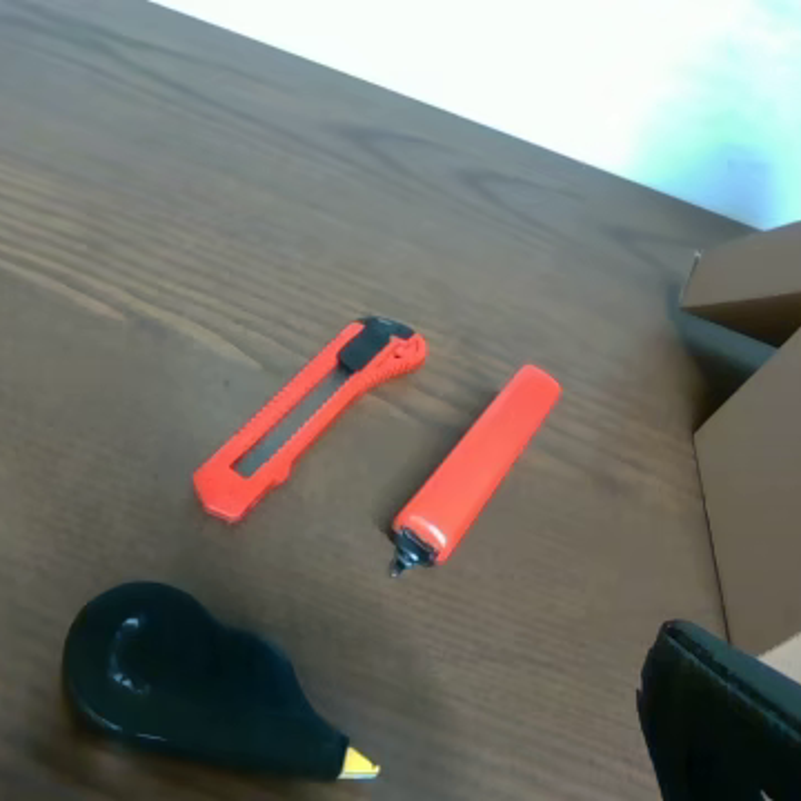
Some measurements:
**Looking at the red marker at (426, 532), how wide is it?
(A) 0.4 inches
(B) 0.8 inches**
(B) 0.8 inches

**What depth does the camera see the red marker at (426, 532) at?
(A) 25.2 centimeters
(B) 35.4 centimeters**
(A) 25.2 centimeters

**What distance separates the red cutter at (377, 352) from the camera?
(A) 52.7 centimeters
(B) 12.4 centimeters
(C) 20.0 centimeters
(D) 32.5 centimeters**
(D) 32.5 centimeters

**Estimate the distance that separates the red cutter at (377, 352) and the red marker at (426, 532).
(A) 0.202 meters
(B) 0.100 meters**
(B) 0.100 meters

